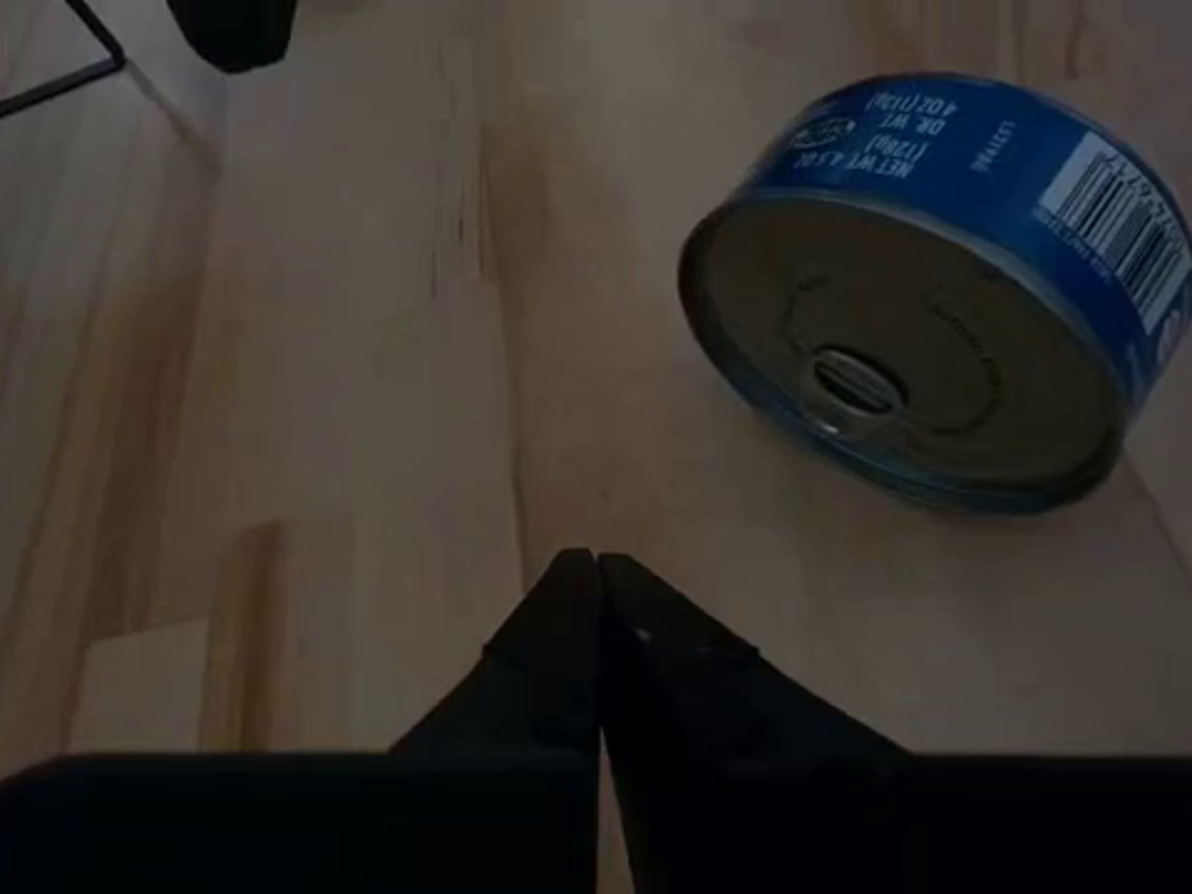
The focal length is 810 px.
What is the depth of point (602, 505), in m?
0.205
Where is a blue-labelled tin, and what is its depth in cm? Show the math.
Position in the image: (939, 271)
Edge pixels: (751, 179), (1149, 389)
Size in the image = sqrt((1149 - 751)**2 + (389 - 179)**2) = 450 px
Physical size ~ 7.1 cm
Depth = focal length * physical size / size in the image = 810 * 7.1 / 450 = 12.8 cm
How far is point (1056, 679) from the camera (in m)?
0.158
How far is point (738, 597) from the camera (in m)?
0.184
